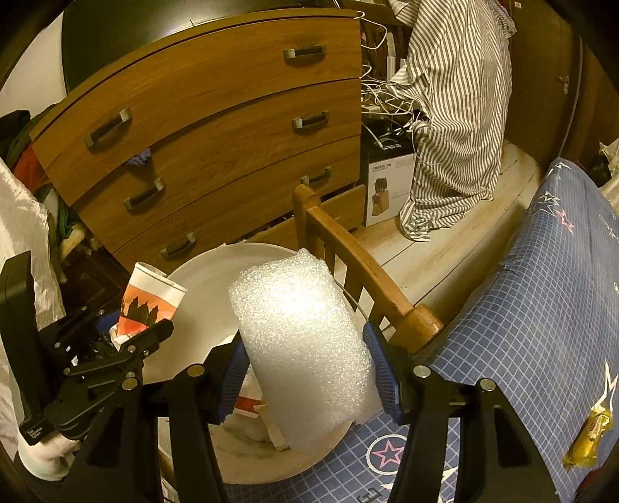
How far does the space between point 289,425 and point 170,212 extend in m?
0.484

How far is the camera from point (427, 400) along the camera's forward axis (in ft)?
0.197

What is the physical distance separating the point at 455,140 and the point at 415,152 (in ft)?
0.665

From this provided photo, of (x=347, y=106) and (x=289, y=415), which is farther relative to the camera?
(x=347, y=106)

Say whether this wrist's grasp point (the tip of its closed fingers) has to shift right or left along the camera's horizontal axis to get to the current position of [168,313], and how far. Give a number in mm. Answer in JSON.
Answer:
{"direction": "left", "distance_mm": 110}

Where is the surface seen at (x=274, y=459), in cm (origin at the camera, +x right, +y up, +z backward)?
(-3.4, -18.9, -17.7)

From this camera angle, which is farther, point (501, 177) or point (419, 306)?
point (501, 177)

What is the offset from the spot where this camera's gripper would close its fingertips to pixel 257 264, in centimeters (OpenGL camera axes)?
(-5.4, 3.9, -11.7)

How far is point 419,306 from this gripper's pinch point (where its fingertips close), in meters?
0.101

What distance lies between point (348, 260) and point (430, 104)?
76.3cm

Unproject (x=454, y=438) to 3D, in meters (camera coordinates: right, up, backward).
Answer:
(0.121, -0.142, -0.130)

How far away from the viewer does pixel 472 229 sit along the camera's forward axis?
830 mm

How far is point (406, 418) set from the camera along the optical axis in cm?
6.2

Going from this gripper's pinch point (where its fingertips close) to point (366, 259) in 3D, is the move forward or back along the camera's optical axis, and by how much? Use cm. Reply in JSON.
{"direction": "forward", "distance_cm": 10.1}

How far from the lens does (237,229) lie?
1.908 feet

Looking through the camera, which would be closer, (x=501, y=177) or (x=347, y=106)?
(x=347, y=106)

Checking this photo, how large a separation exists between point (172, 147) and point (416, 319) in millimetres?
460

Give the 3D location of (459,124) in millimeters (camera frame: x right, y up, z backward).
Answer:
(563, 532, -638)

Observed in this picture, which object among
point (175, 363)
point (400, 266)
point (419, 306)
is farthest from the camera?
point (400, 266)

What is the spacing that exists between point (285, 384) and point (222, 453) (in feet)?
0.576

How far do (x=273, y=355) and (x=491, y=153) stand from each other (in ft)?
4.184

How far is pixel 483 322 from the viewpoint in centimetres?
19.7

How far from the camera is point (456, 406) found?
2.40 inches

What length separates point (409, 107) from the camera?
584 millimetres

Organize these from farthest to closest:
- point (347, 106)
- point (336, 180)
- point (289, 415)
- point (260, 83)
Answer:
point (336, 180), point (347, 106), point (260, 83), point (289, 415)

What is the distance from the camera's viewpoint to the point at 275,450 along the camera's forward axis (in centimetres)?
21.5

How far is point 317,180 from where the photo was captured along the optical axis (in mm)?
609
